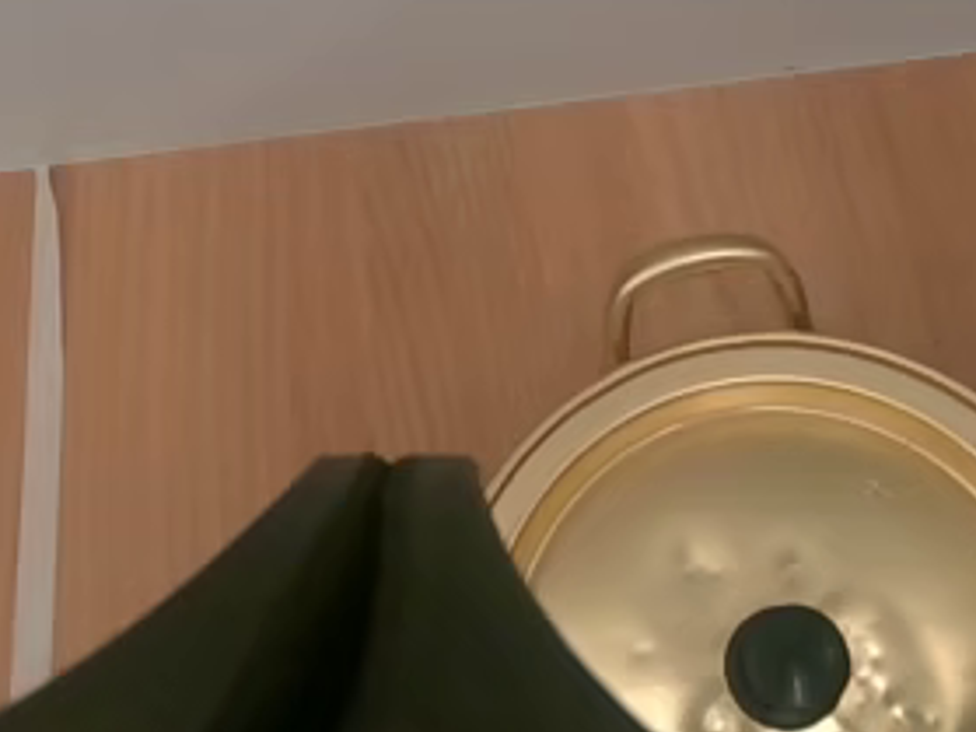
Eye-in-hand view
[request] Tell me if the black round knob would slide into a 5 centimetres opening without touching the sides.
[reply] Yes
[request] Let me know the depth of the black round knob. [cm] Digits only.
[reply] 31.8
